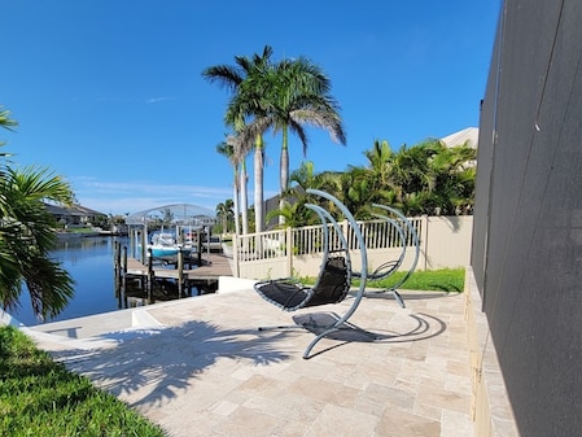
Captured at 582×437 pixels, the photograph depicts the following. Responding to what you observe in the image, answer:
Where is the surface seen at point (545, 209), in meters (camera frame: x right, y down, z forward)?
(0.84, -0.02, 1.34)

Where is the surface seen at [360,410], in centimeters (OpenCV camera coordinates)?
(53, 150, 278)

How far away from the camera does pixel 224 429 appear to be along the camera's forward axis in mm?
2433

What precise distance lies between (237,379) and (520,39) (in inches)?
128

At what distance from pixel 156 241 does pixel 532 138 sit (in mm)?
28805

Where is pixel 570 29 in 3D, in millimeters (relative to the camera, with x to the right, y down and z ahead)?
(761, -516, 1168)

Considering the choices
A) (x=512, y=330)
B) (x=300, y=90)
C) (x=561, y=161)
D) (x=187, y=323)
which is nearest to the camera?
(x=561, y=161)

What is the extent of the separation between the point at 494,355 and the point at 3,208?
368 centimetres

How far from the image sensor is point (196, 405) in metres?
2.78

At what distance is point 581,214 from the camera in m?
0.95

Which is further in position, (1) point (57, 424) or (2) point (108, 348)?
(2) point (108, 348)

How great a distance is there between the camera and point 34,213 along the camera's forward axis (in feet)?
10.1

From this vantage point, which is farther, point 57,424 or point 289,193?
point 289,193

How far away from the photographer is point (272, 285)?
515 cm

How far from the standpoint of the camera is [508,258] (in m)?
2.18

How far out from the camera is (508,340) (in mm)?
1848

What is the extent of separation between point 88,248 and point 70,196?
36625 mm

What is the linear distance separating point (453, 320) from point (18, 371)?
5.62 m

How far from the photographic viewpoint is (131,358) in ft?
12.5

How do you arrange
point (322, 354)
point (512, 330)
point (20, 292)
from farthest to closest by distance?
1. point (322, 354)
2. point (20, 292)
3. point (512, 330)

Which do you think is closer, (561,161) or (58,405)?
(561,161)

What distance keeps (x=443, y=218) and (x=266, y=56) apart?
8.59 m

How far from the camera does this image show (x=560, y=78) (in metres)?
1.27
